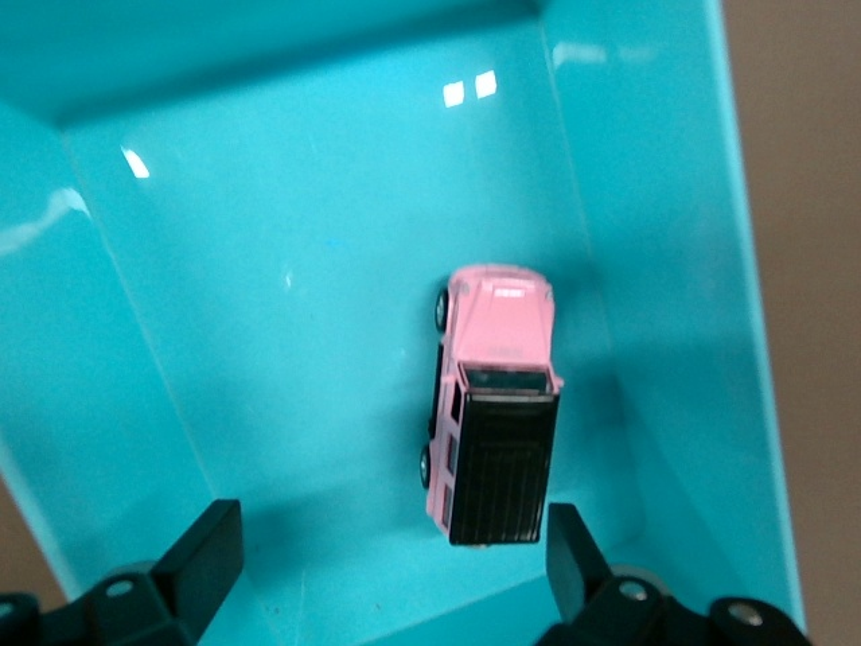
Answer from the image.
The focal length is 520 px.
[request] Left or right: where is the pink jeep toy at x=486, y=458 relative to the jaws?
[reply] Easy: right.
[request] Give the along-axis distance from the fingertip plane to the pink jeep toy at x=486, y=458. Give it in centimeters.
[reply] Looks like 1.8 cm.
